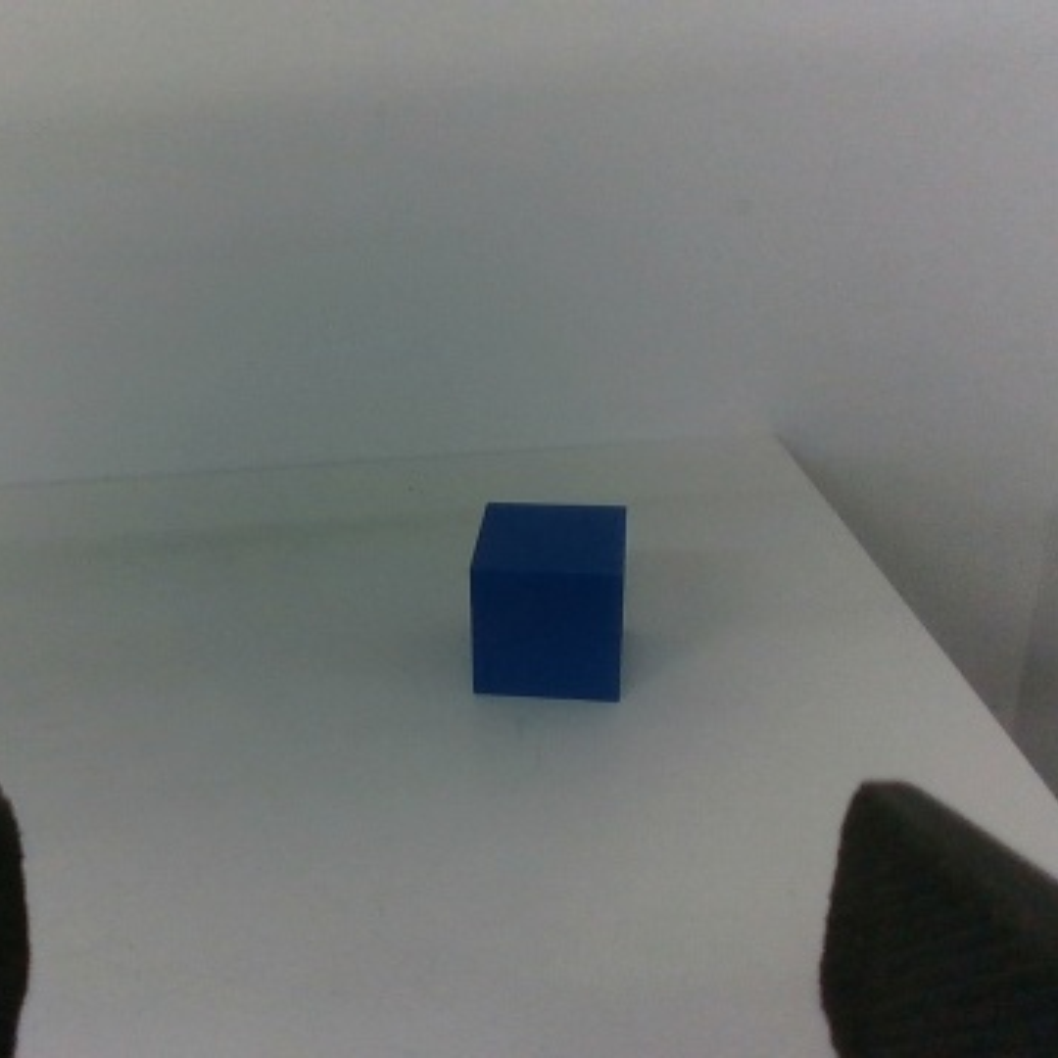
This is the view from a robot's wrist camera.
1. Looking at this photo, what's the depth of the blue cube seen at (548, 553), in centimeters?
44.8 cm
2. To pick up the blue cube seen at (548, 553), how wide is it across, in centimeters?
4.9 cm
